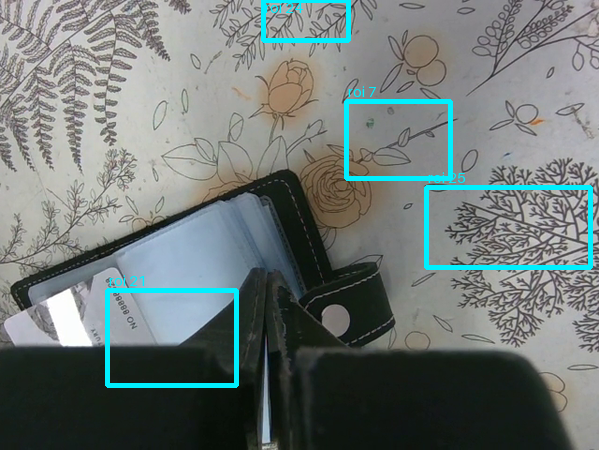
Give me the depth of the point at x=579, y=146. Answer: Somewhere near 4.8 inches.
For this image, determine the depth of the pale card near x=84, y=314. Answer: Roughly 7.0 inches from the viewpoint.
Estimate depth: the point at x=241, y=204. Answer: The camera is 5.9 inches from the point at x=241, y=204.
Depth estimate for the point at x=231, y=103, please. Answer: It's 5.9 inches away.
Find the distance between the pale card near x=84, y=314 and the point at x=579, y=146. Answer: That's roughly 7.8 inches.
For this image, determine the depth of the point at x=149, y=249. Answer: Roughly 6.3 inches from the viewpoint.
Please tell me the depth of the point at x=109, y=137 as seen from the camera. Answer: I'd estimate 6.7 inches.
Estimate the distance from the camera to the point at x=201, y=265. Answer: It's about 6.2 inches away.
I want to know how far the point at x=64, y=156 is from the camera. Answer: Around 7.1 inches.
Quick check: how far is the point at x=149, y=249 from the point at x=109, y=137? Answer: Around 2.1 inches.
